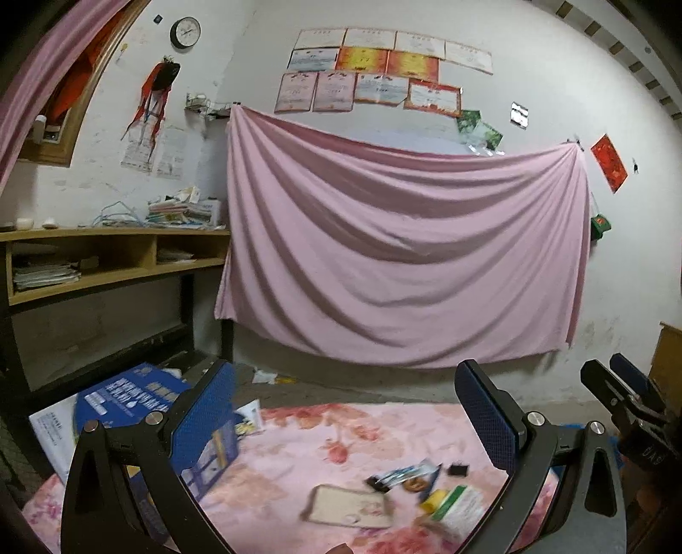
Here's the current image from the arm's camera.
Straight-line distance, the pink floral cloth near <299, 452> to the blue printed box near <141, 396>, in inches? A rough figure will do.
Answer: About 7 in.
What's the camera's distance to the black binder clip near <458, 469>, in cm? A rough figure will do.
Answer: About 24 cm.
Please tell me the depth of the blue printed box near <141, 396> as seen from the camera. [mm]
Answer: About 181 mm.
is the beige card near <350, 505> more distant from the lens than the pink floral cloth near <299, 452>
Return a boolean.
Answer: False
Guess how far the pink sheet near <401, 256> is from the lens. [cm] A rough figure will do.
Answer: About 106 cm.
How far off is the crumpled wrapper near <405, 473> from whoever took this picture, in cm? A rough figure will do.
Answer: About 24 cm.
